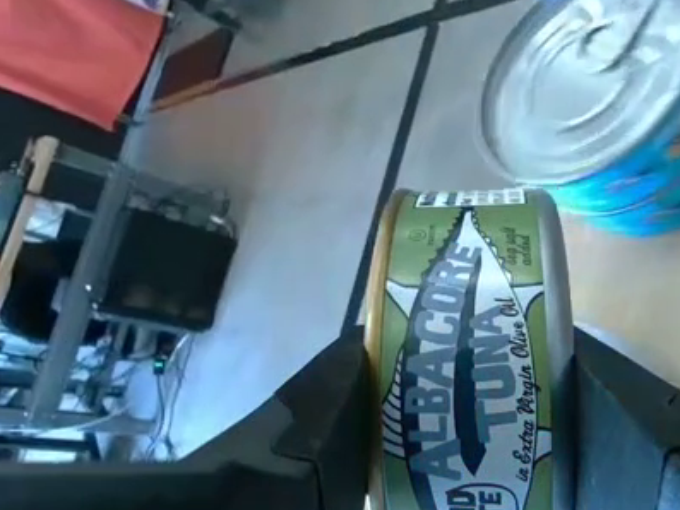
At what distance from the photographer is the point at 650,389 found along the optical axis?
0.236ft

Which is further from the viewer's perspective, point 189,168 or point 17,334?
point 189,168

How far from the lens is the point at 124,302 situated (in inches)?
95.83

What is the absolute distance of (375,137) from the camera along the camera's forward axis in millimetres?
1964

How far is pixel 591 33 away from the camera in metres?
0.18

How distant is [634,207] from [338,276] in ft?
5.69

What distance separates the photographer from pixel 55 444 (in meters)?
2.92

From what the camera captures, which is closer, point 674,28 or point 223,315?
point 674,28

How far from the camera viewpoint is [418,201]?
10.0 cm

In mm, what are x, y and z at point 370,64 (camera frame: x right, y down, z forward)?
(122, -732, 2131)

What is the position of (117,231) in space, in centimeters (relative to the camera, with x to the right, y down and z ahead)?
(-92.4, -9.7, 246.0)

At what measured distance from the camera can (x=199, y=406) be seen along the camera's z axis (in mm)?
2475

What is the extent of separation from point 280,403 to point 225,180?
2.96 meters

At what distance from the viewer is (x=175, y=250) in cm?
252.2

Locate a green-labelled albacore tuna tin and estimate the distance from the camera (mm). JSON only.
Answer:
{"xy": [468, 370], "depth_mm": 84}

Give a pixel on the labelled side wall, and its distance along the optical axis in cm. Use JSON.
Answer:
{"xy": [461, 314], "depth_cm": 8.6}

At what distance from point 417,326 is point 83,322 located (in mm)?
2737

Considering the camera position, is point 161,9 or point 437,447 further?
point 161,9

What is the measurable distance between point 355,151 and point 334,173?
4.94 inches
